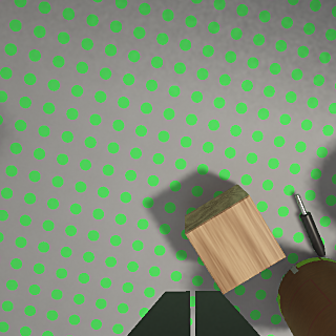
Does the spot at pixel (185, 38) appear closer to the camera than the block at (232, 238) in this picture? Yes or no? No
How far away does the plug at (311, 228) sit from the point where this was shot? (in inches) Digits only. 10.0
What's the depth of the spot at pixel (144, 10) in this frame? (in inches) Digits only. 9.9
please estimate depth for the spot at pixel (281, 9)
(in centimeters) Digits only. 24.6
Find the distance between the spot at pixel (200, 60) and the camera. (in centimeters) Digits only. 25.4
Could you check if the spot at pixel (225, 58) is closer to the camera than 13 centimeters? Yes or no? No
